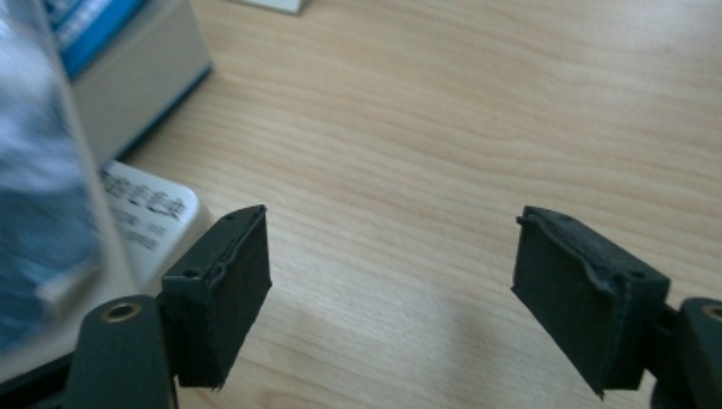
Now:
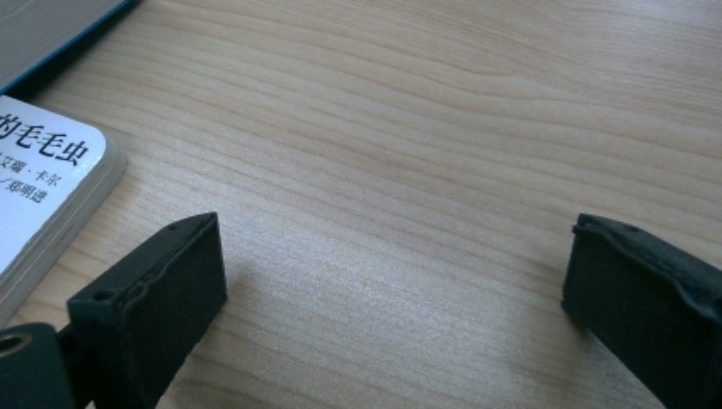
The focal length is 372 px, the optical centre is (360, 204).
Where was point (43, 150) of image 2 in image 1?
[149, 206]
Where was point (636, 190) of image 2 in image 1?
[621, 237]
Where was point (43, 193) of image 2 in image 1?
[155, 243]
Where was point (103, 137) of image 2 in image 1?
[193, 194]
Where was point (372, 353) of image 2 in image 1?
[416, 371]
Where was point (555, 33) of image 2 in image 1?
[553, 102]
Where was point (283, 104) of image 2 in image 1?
[332, 165]
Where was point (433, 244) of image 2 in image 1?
[460, 282]
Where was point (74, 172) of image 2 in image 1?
[176, 225]
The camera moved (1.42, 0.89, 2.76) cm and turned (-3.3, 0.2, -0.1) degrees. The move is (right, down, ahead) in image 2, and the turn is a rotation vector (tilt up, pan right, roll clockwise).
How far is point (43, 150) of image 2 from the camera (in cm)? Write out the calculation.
Match in image 1: (149, 206)
Lens distortion: small
Without the rotation = (149, 206) rotated by (3.3, -0.2, 0.1) degrees = (147, 184)
Shift in x = 147 - 43 = 104 px
Pixels from centre = 147 - 360 = -213 px
Depth = (focal length * move right - pixels from centre * move ahead) / shift = (372 * 1.42 - (-213) * 2.76) / 104 = (528.24 - (-587.88)) / 104 = 1116.12 / 104 = 10.7 cm
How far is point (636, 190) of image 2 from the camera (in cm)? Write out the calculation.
Match in image 1: (621, 237)
Lens distortion: small
Without the rotation = (621, 237) rotated by (3.3, -0.2, 0.1) degrees = (618, 216)
Shift in y = 216 - 190 = 26 px
Pixels from centre = 216 - 204 = 12 px
Depth = (focal length * move down - pixels from centre * move ahead) / shift = (372 * 0.89 - 12 * 2.76) / 26 = (331.08 - 33.12) / 26 = 297.96 / 26 = 11.5 cm
